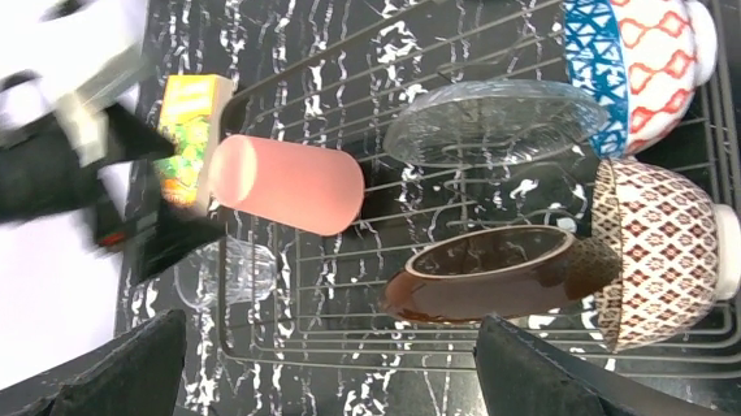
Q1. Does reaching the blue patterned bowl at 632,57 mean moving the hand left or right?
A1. That's right.

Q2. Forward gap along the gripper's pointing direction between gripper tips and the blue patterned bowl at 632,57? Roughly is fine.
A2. 0.17 meters.

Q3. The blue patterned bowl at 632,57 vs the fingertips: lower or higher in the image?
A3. The blue patterned bowl at 632,57 is higher in the image.

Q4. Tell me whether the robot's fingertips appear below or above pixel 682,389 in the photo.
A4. The robot's fingertips appear above pixel 682,389 in the photo.

